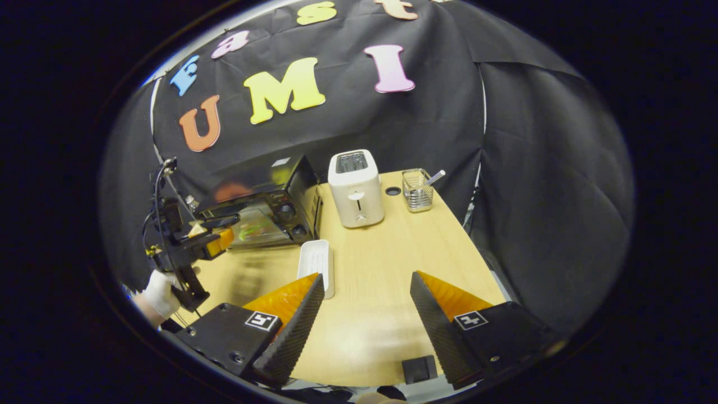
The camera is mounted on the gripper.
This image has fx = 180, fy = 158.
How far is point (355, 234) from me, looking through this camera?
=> That's 47.6 cm.
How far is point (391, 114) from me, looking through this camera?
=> That's 65.1 cm.
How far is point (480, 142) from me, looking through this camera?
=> That's 70.9 cm.
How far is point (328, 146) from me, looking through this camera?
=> That's 73.4 cm.
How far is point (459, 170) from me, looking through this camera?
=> That's 80.9 cm.
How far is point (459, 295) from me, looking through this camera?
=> That's 9.3 cm.
